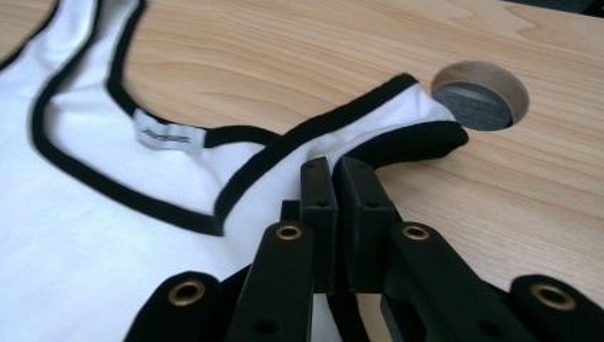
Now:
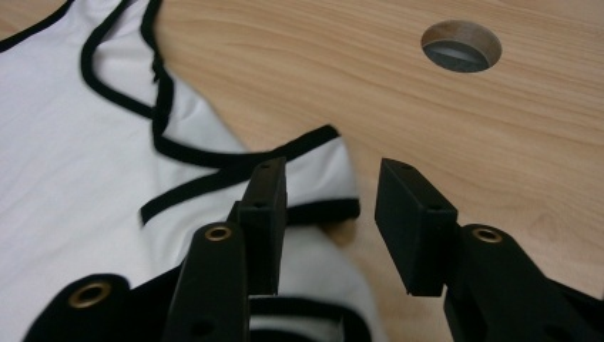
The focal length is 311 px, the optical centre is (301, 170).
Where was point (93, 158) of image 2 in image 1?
[35, 248]
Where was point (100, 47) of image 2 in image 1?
[55, 100]
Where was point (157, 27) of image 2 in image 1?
[124, 73]
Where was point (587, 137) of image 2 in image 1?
out of view
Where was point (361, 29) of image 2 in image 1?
[359, 73]
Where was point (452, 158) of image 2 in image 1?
[476, 251]
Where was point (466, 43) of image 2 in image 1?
[484, 88]
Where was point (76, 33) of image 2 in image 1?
[28, 82]
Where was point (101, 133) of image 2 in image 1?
[49, 212]
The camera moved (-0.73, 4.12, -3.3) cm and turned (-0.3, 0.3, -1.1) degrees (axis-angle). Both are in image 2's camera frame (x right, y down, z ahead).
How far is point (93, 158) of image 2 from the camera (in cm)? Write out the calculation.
In image 1: (35, 248)
Lens distortion: small
With the camera's turn undone = (35, 248) rotated by (0.3, -0.3, 1.1) degrees = (31, 241)
Parallax in y = 241 − 158 = 83 px
Pixels from centre = 241 − 170 = 71 px
Depth = (focal length × move down − pixels from centre × move ahead) / parallax = (311 × 4.12 − 71 × (-3.3)) / 83 = (1281.32 − (-234.3)) / 83 = 1515.62 / 83 = 18.3 cm
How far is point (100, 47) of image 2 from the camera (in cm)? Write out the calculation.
In image 1: (55, 100)
Lens distortion: small
With the camera's turn undone = (55, 100) rotated by (0.3, -0.3, 1.1) degrees = (53, 93)
Parallax in x = 53 − 100 = -47 px
Pixels from centre = 53 − 301 = -248 px
Depth = (focal length × move right − pixels from centre × move ahead) / parallax = (311 × (-0.73) − (-248) × (-3.3)) / (-47) = (-227.03 − 818.4) / (-47) = -1045.43 / (-47) = 22.2 cm
